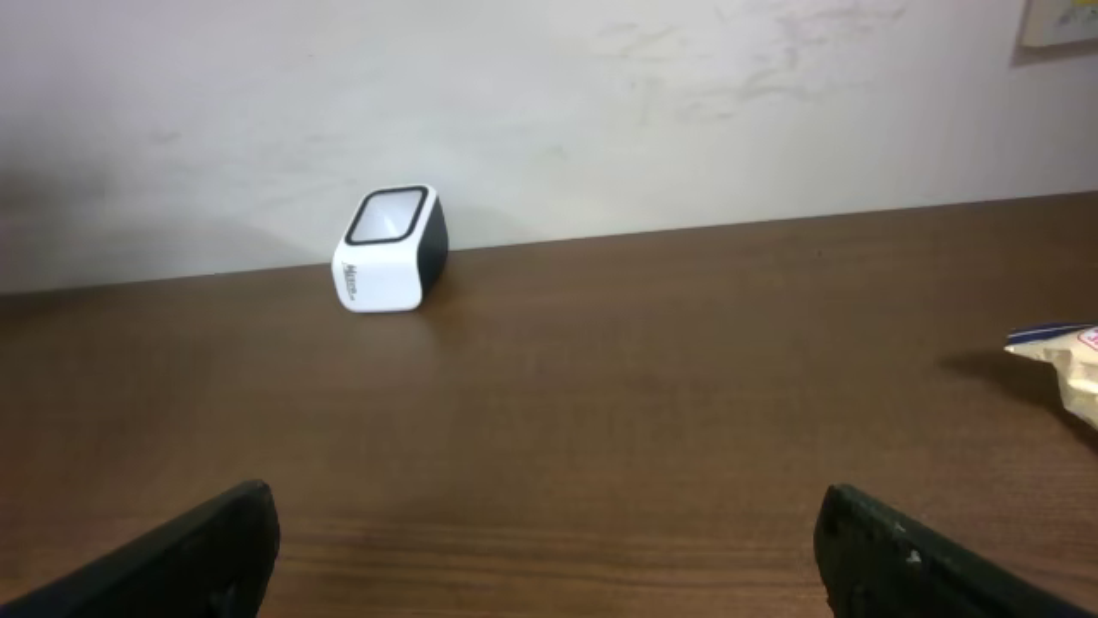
Prompt: is the scanner at (392,251) thinner than 300mm across
(Y/N)
Response: Y

Prompt: How far apart, point to point, are the packets at (1064,354) and the scanner at (392,251)? Roughly is fine.
Response: About 482mm

Prompt: closer one? the packets at (1064,354) / the scanner at (392,251)
Response: The packets

